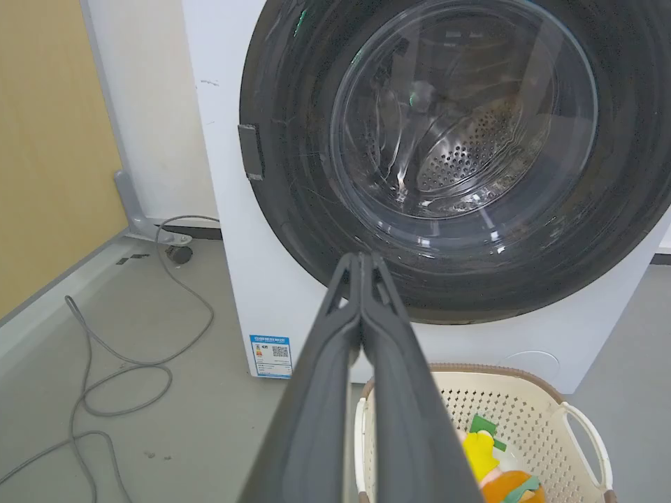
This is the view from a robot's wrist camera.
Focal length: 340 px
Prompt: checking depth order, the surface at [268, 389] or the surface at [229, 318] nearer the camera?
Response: the surface at [268, 389]

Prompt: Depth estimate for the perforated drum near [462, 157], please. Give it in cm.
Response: 44.8 cm

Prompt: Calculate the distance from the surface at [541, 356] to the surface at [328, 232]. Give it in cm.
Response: 42.3 cm

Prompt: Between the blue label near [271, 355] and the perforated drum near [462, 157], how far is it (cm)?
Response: 45.8 cm

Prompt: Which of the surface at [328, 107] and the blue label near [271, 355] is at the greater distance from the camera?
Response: the blue label near [271, 355]

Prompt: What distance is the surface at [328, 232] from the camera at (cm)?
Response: 44.8 cm

